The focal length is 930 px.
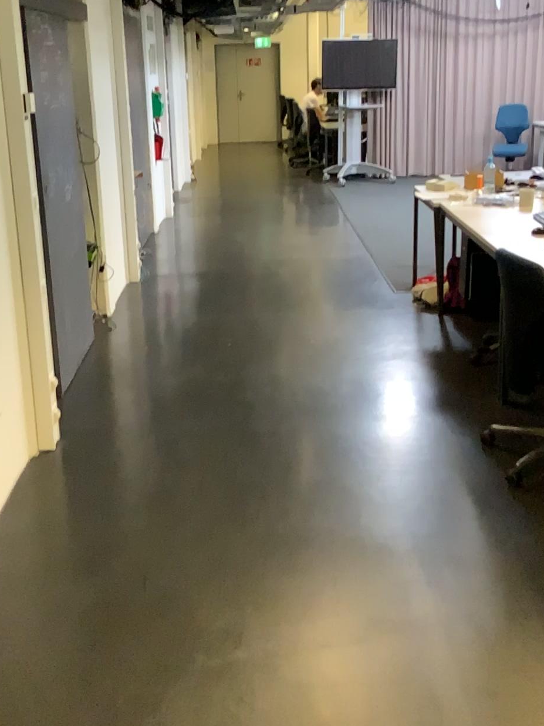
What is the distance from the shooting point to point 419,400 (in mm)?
4578

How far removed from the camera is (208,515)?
3.51 metres

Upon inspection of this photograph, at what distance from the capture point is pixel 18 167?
3.79m

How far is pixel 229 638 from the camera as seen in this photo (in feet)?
9.04

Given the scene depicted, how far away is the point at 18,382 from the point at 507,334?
6.61 ft

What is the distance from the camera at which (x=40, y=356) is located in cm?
426

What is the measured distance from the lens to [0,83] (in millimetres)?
3625

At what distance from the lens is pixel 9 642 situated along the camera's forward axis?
9.04 feet

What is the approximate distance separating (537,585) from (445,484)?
0.75 meters

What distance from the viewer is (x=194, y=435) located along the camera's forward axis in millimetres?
4261

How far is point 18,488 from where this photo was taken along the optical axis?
378 cm

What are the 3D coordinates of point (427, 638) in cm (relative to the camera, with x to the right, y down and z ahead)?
(45, 79, 274)

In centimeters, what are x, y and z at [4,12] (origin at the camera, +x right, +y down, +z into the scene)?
(-106, -139, 363)

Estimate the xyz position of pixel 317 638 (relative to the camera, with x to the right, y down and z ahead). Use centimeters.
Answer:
(13, 79, 275)
